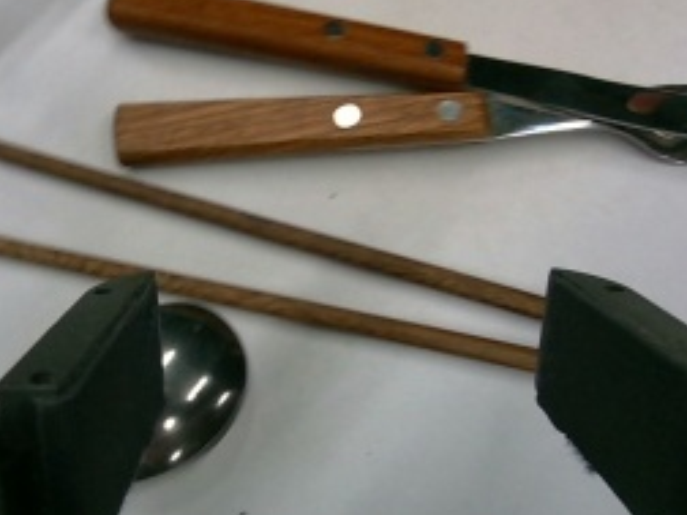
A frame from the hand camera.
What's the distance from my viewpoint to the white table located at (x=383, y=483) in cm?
That's 15.1 cm.
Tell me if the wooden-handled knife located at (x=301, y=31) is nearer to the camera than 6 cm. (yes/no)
no
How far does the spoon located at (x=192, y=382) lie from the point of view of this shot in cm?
14.8 cm from the camera.
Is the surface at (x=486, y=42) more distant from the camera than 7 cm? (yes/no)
yes
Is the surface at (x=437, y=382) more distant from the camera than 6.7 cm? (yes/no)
yes
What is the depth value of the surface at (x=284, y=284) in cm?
Its depth is about 15.8 cm.
